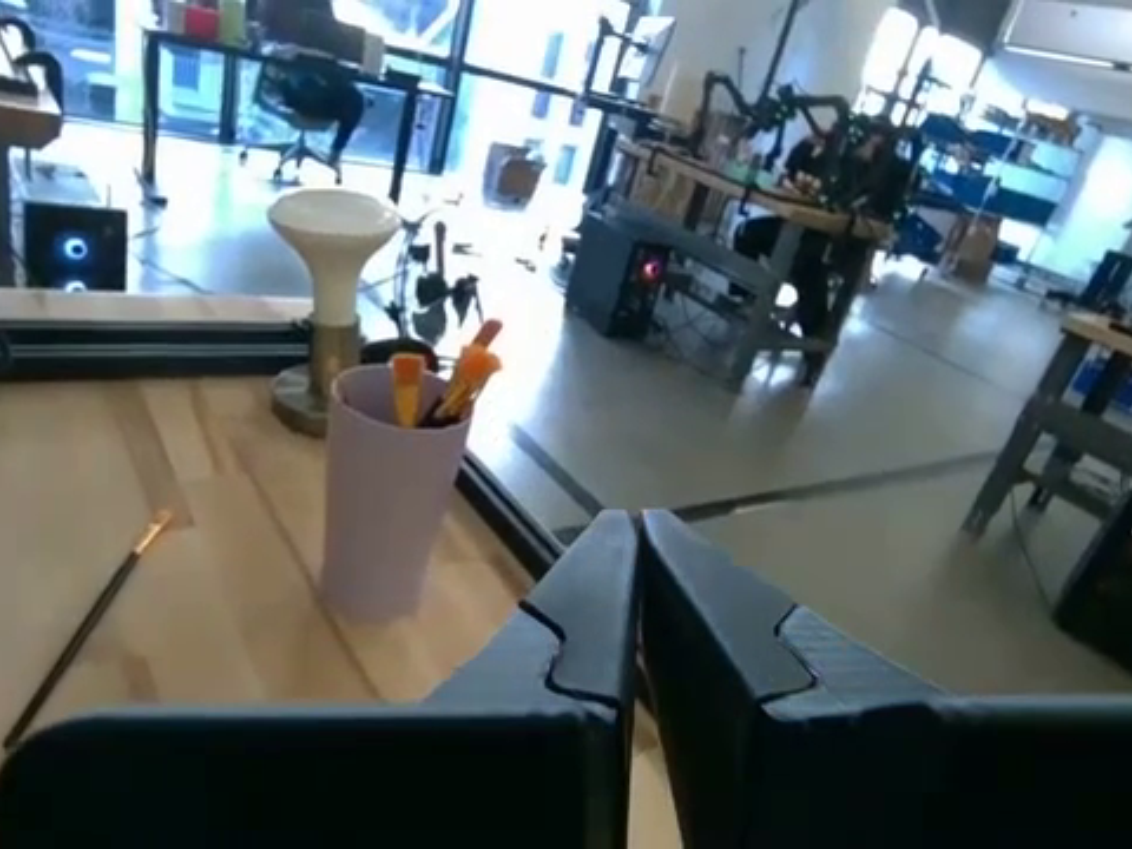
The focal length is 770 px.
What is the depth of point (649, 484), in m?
2.53
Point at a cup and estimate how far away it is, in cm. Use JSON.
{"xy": [390, 463], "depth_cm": 38.9}
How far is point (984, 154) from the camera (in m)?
5.11
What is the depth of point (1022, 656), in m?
2.13
